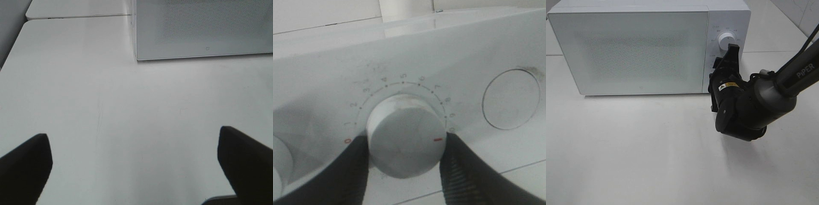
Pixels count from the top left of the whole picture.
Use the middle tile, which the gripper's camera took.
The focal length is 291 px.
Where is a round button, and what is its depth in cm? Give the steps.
Location: (510, 99)
Edges: (510, 69), (510, 129)
Apparent span = 129 - 69 = 60 px
Actual span ≈ 3.1 cm
Distance from the camera = focal length · actual span / apparent span = 291 · 3.1 / 60 = 15.0 cm
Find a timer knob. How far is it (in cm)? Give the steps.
Location: (405, 138)
Edges: (400, 94), (412, 177)
Apparent span = √((412 - 400)² + (177 - 94)²) = 84 px
Actual span ≈ 3.5 cm
Distance from the camera = focal length · actual span / apparent span = 291 · 3.5 / 84 = 12.1 cm
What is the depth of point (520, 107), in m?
0.149
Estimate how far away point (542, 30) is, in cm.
14.3
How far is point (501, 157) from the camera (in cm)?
15.4
